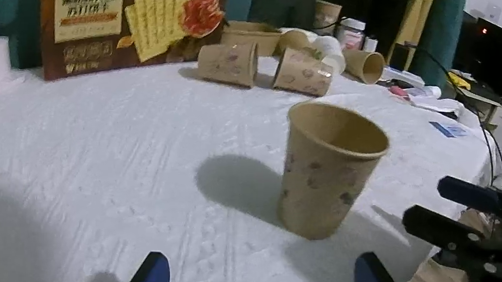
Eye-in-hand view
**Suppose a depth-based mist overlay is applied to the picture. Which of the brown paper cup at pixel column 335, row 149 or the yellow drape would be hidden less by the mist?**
the brown paper cup

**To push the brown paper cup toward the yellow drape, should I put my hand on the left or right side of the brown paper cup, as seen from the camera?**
left

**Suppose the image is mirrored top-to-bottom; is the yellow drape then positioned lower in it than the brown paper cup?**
yes

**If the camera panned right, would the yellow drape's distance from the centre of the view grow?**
no

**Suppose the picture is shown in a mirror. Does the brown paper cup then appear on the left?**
yes

